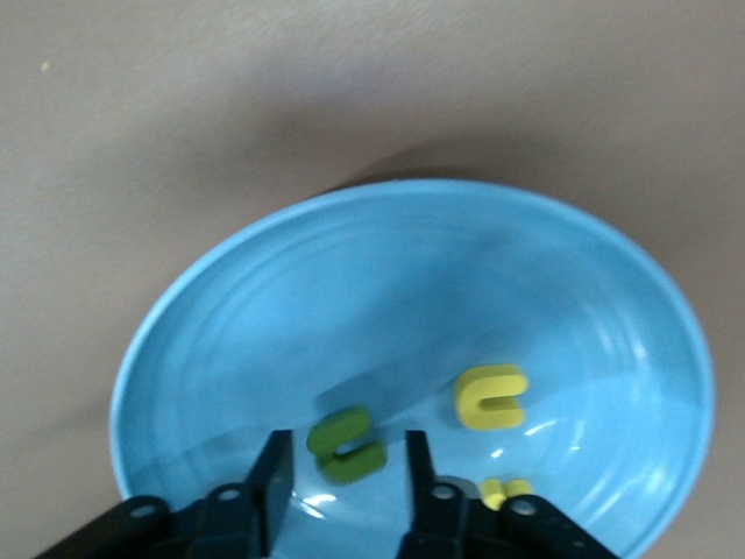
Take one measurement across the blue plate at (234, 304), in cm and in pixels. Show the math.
Actual span ≈ 17.7 cm
Edges: (120, 370), (710, 367)
Span in pixels = √((710 − 120)² + (370 − 367)²) = 590 px
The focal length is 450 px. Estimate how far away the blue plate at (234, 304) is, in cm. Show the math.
Distance from the camera = focal length × actual span ÷ span in pixels = 450 × 17.7 ÷ 590 = 13.5 cm
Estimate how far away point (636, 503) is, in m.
0.17
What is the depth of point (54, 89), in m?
0.12
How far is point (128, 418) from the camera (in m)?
0.14
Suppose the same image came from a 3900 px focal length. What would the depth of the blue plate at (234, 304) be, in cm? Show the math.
Distance from the camera = focal length × actual span ÷ span in pixels = 3900 × 17.7 ÷ 590 = 117.0 cm
